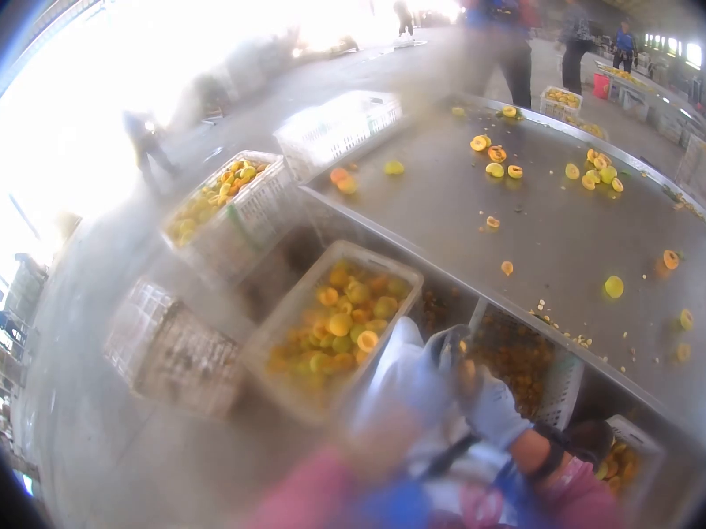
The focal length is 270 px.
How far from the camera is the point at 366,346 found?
0.706 m

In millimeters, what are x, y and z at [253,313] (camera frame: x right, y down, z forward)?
(-474, 230, 1205)

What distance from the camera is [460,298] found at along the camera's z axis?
999 mm

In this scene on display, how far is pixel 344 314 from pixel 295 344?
0.710ft

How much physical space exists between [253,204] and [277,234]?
0.565ft

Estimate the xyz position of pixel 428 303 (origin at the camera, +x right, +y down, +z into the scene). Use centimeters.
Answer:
(28.4, 14.8, 99.4)

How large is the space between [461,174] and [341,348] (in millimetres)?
683

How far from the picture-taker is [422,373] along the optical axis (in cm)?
32.8

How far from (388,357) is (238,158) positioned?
3.431 ft

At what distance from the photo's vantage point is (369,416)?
0.474 m

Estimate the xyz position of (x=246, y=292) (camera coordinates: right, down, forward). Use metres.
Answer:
(-0.449, 0.116, 1.076)

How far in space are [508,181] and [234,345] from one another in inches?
45.12

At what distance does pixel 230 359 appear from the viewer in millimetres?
923

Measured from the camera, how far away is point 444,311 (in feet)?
3.176

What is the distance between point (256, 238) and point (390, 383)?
741 mm

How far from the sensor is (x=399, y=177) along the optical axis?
87.6 centimetres

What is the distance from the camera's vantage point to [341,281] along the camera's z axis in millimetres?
884

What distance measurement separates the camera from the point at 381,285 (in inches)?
34.05
